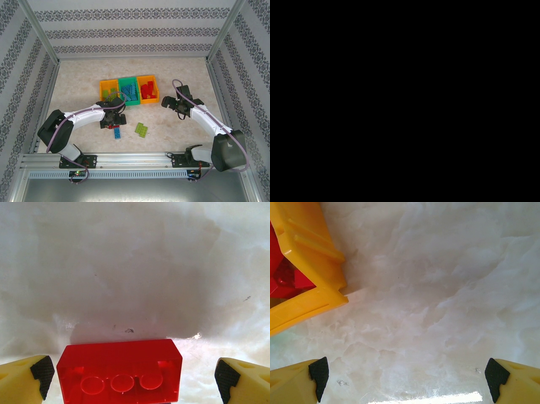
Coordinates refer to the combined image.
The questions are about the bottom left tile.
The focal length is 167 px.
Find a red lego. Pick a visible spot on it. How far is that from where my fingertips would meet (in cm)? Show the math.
Where the fingertips would meet: at (133, 364), depth: about 9.4 cm
Red lego: at (120, 370), depth: about 8.8 cm
Forward = object depth - fingertip depth = 8.8 - 9.4 = -0.6 cm
Right of the fingertips: about -0.7 cm
Down from the fingertips: about 0.1 cm
Distance = sqrt(forward^2 + right^2 + down^2) = sqrt((-0.6)^2 + (-0.7)^2 + 0.1^2) = 0.9 cm
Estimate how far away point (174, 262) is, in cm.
9.2
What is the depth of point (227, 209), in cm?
8.6
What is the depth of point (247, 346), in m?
0.117
